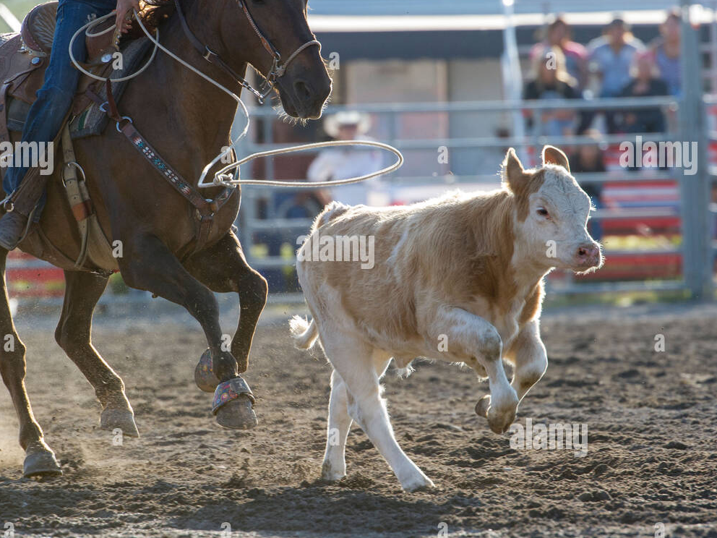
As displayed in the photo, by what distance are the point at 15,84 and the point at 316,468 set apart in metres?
2.41

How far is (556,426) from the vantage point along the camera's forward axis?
20.1ft

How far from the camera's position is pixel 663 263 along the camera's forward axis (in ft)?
40.8

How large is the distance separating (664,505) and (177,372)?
477 centimetres

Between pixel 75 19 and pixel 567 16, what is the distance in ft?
34.8

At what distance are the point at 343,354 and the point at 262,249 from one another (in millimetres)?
7703

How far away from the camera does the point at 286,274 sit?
1213 centimetres

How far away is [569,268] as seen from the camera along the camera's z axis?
4512 millimetres

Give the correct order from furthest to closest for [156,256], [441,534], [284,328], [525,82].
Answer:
[525,82] → [284,328] → [156,256] → [441,534]

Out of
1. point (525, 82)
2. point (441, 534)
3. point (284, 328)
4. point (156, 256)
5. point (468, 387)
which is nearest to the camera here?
point (441, 534)

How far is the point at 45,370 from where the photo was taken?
28.4ft

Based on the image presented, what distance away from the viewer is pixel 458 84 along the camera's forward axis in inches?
605

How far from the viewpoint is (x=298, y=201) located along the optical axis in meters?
13.0

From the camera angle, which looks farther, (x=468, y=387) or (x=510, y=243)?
(x=468, y=387)

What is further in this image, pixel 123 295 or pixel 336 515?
pixel 123 295

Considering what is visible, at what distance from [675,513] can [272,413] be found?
3.04m

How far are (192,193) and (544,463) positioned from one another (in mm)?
2093

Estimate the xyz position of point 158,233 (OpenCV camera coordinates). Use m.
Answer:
(-0.92, -0.16, 5.05)

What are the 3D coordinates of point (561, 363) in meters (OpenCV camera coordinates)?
(1.55, 0.72, 8.48)

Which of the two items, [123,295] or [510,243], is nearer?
[510,243]

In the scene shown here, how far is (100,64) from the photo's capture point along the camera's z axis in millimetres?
5258

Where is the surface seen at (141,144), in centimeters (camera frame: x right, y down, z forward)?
(-100, -57, 505)

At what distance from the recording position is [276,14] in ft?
16.0
